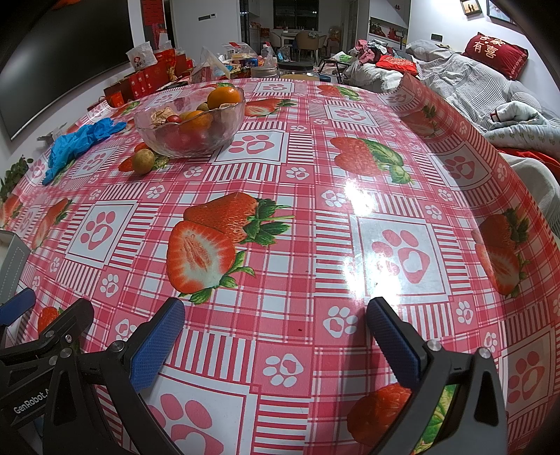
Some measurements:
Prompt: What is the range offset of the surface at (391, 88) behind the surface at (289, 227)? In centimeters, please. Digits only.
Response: 88.9

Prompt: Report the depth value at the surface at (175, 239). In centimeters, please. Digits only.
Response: 14.1

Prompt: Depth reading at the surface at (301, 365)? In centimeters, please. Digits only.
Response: 9.4

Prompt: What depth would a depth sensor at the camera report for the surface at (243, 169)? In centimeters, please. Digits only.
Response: 18.3

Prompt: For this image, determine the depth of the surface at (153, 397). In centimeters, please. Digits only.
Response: 7.9

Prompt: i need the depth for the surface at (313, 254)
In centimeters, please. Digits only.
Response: 13.2

